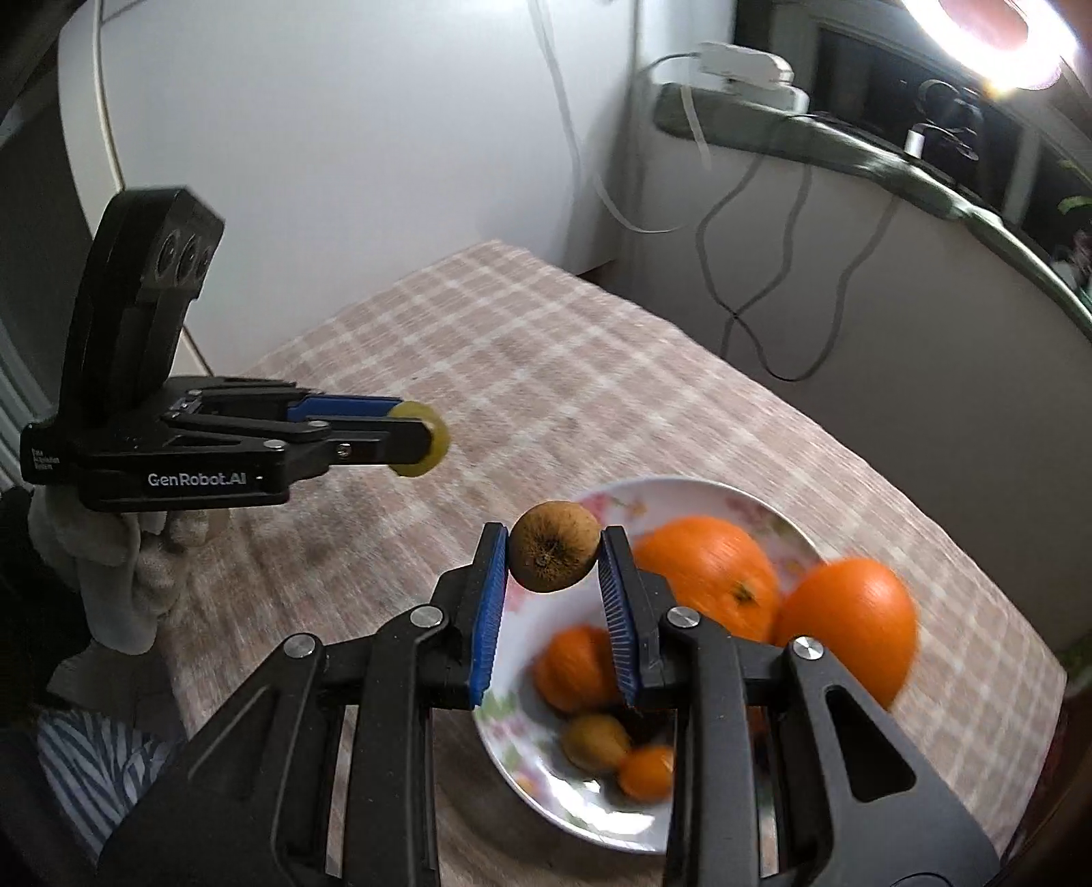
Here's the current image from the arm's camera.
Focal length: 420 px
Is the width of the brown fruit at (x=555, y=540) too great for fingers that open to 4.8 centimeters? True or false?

false

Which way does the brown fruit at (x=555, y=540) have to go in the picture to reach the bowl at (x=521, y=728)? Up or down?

down

